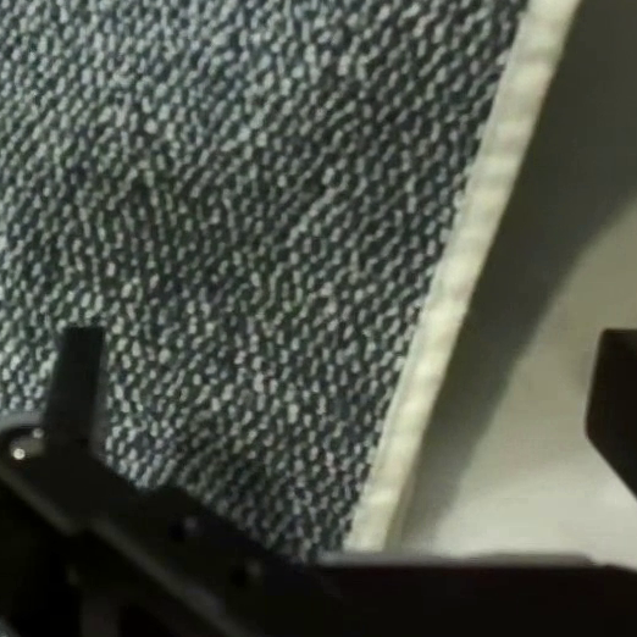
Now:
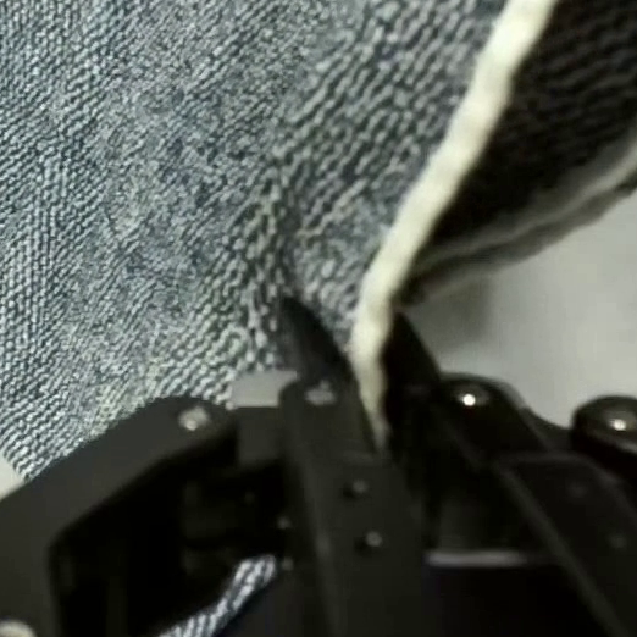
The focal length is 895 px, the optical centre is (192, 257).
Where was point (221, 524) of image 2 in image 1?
on the gripper
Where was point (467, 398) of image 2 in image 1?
on the gripper
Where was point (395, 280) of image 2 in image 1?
moved
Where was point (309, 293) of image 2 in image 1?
moved
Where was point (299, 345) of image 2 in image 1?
on the gripper
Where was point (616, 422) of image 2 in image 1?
on the gripper
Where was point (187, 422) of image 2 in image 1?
on the gripper
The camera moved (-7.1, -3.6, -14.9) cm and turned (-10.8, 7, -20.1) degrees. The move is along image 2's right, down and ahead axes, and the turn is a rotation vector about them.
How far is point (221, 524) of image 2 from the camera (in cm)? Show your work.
In image 1: it moves with the camera, so can't triangulate
Estimated depth ≈ 12.2 cm
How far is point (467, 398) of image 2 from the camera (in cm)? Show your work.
In image 1: it moves with the camera, so can't triangulate
Estimated depth ≈ 12.6 cm
